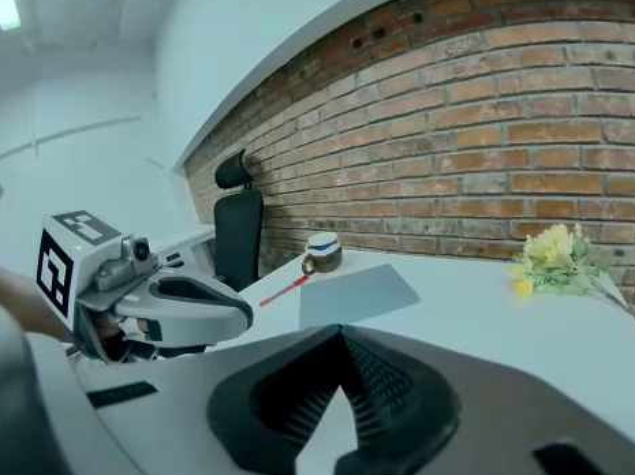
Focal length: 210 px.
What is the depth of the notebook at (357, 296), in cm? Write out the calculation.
True size: about 23.0 cm
Endpoints: (299, 310), (408, 284)
Apparent size = sqrt((408 - 299)^2 + (310 - 284)^2) = 112 px
Depth = focal length * true size / apparent size = 210 * 23.0 / 112 = 43.1 cm
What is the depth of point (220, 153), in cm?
125.4
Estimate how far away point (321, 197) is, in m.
0.804
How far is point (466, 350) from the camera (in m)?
0.231
